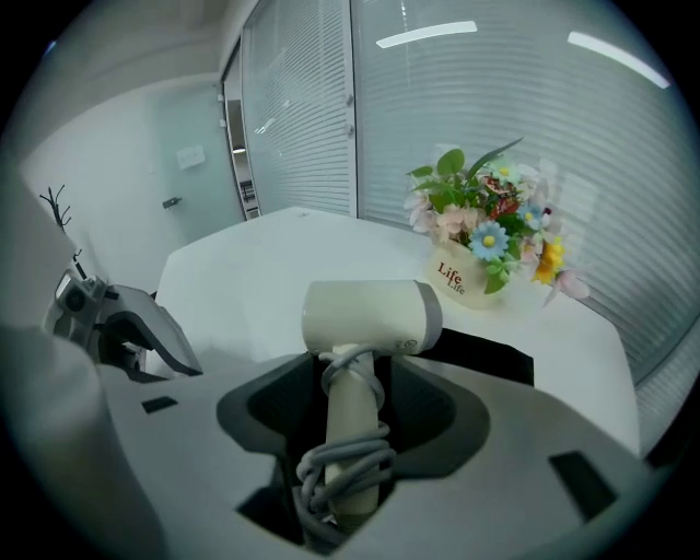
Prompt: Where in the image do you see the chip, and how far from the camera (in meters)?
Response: I don't see any chip in this image.

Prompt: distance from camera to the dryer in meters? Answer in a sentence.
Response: I'd estimate 0.118 m.

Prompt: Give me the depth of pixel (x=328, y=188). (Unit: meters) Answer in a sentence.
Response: The camera is 0.589 m from pixel (x=328, y=188).

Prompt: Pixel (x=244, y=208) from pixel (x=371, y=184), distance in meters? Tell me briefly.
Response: Just about 2.030 m.

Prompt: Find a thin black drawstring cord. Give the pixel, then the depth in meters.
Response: I can't answer that: there isn't a thin black drawstring cord in the photo.

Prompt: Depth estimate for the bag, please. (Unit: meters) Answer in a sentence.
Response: I'd need a view that shows the bag, and this one doesn't.

